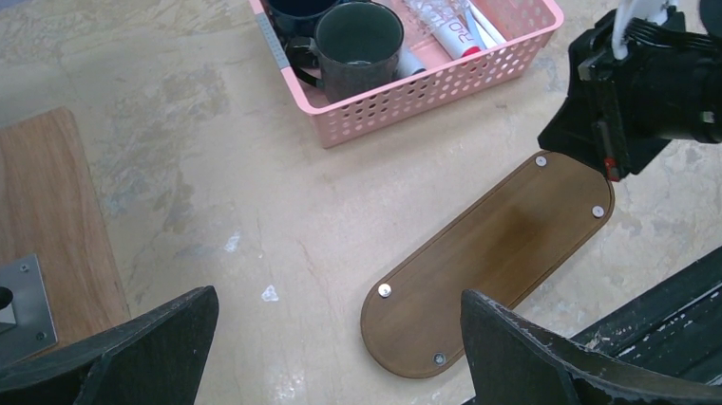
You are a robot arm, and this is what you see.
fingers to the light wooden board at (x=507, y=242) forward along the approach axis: 7.1 in
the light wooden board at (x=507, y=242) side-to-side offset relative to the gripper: 6.1 in right
